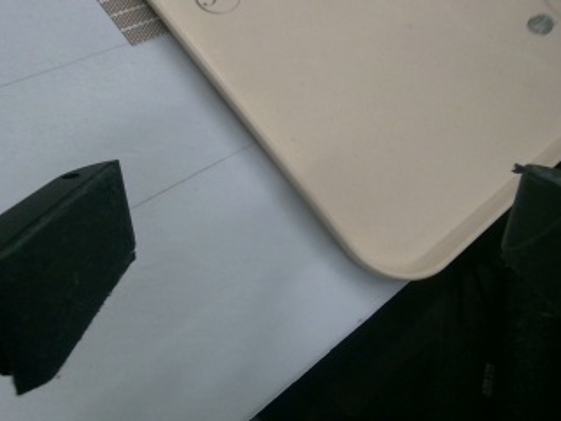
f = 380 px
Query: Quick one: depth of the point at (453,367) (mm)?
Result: 242 millimeters.
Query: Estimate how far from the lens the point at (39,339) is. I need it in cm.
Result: 6.4 centimeters.
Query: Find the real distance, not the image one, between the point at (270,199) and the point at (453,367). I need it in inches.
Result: 6.5 inches.
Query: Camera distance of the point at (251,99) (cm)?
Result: 21.6 centimeters.
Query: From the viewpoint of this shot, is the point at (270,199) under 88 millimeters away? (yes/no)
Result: No.
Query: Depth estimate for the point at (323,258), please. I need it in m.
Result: 0.189 meters.
